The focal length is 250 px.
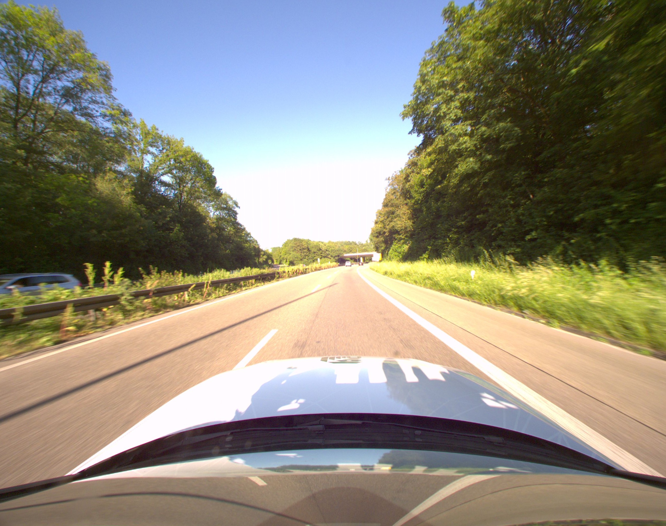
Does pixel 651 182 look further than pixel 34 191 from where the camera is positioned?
No

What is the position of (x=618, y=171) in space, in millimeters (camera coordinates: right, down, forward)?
(9218, -2912, 8172)

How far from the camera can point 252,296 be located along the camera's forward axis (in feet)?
39.2

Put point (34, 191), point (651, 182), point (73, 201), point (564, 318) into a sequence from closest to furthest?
point (564, 318) < point (651, 182) < point (34, 191) < point (73, 201)

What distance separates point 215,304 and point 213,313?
5.23 feet

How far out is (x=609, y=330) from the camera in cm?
475

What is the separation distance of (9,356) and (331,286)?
12.7 m

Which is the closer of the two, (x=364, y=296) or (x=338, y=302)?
(x=338, y=302)

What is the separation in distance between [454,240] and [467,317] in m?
14.9

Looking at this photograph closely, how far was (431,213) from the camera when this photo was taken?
26.4 metres

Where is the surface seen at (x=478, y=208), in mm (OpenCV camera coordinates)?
(9488, -3545, 16741)

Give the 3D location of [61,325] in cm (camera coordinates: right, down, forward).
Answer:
(-645, 148, 582)

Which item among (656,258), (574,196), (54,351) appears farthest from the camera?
(574,196)

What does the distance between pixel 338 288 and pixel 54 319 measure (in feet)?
36.5

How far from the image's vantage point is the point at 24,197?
17893mm

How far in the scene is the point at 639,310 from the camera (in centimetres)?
466

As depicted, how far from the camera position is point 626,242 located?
778cm

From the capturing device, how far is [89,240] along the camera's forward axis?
22142mm

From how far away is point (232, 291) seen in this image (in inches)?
529

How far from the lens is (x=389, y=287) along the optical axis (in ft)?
48.9

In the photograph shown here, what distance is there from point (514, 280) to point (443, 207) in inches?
548

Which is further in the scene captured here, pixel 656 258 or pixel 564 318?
pixel 656 258

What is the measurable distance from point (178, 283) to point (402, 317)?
411 inches
